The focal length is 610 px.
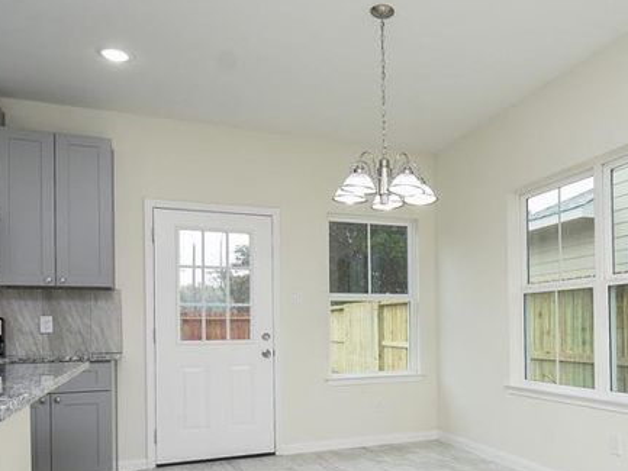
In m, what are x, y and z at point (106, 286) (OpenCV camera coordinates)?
(-1.45, 0.40, 4.82)

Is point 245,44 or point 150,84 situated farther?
point 150,84

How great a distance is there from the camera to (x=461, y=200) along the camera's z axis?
17.7ft

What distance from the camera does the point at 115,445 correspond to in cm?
489

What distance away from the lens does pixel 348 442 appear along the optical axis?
5321 millimetres

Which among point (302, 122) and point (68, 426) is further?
point (302, 122)

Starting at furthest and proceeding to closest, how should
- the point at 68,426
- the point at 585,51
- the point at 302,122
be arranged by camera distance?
1. the point at 302,122
2. the point at 68,426
3. the point at 585,51

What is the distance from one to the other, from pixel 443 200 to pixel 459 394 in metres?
1.84

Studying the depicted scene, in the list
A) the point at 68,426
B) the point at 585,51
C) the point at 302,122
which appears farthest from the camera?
the point at 302,122

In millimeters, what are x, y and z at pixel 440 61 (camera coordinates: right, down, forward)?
(830, -1105, 4019)

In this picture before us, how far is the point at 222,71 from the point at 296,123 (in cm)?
106

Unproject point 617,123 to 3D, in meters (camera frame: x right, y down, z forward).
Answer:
(1.80, -0.67, 3.49)

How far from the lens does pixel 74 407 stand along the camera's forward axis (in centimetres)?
449

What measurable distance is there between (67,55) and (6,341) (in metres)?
2.03

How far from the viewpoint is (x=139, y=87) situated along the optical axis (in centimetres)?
475

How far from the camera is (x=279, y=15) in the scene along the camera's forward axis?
360 cm

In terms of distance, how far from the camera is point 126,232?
5.17 m

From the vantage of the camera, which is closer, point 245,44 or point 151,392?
point 245,44

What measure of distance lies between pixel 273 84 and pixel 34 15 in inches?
55.5

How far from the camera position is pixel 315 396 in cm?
534

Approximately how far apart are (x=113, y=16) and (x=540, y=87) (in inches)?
106

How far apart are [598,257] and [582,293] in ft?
1.08

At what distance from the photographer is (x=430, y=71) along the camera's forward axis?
164 inches
